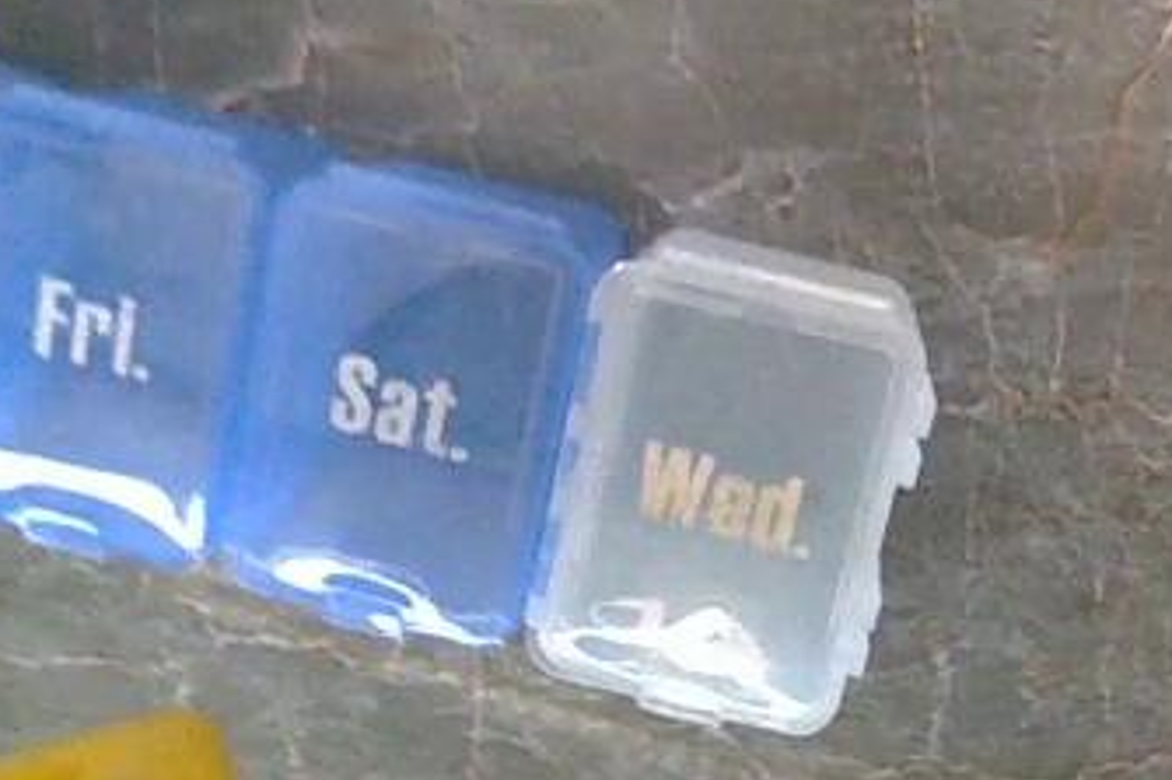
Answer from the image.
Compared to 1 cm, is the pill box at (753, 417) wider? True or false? True.
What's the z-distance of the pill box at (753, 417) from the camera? About 11.7 cm.
